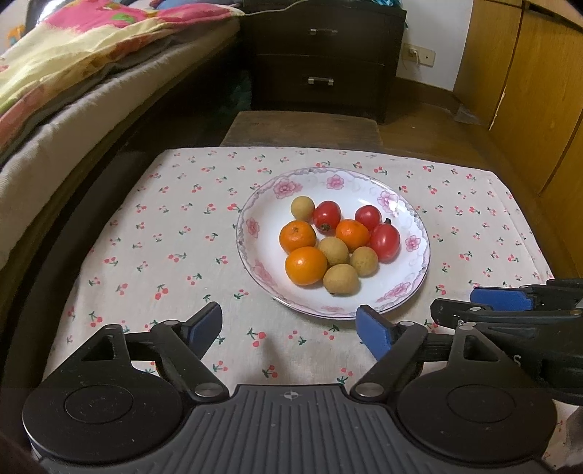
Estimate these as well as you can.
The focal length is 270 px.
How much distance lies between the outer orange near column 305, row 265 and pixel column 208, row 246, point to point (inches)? approximately 4.4 in
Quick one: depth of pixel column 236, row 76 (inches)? approximately 31.1 in
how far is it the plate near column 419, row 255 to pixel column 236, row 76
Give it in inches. approximately 34.1 in
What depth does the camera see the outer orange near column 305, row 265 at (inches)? approximately 8.9 in
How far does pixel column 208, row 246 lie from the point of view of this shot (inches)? approximately 10.9 in
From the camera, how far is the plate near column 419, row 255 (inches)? approximately 9.5 in
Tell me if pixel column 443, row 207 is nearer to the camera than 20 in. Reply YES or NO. YES
